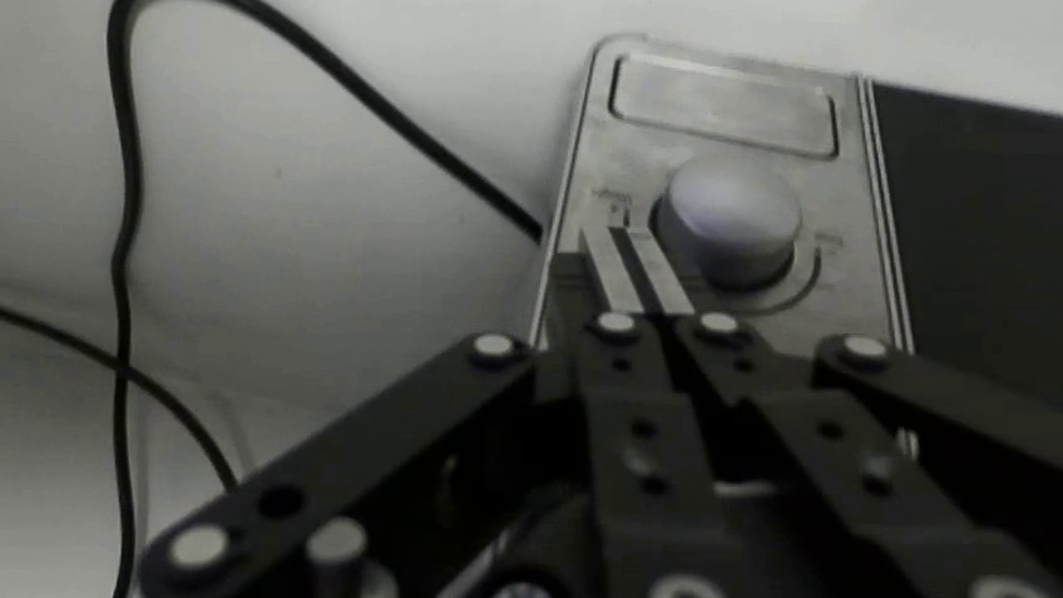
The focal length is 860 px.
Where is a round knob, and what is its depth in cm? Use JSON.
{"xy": [730, 220], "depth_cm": 19.1}
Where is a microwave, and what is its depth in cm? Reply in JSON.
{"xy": [1049, 258], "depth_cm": 20.4}
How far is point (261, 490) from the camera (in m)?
0.091
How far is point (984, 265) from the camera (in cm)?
20.2
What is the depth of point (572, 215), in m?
0.206
